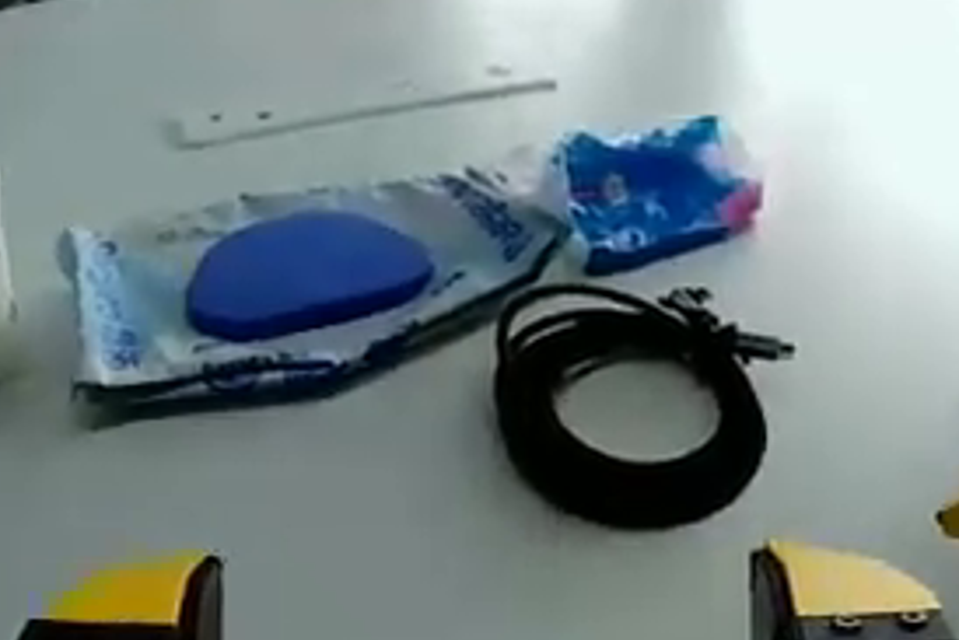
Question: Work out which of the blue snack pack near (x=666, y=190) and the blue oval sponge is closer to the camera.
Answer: The blue oval sponge

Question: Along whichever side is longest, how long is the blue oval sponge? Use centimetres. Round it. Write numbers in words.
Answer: Eleven centimetres

